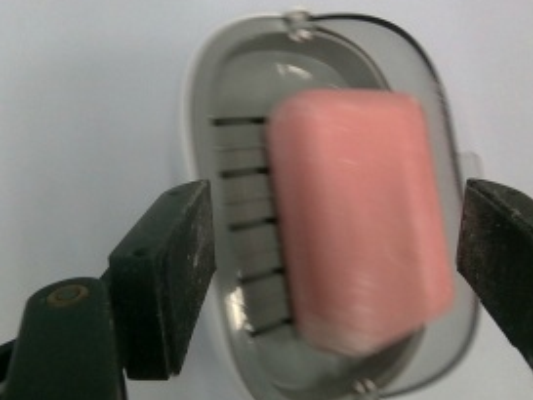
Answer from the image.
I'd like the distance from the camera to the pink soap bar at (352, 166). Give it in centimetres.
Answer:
12.1 cm
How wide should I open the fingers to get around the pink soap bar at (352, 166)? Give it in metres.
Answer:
0.049 m
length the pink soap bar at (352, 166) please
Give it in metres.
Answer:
0.075 m
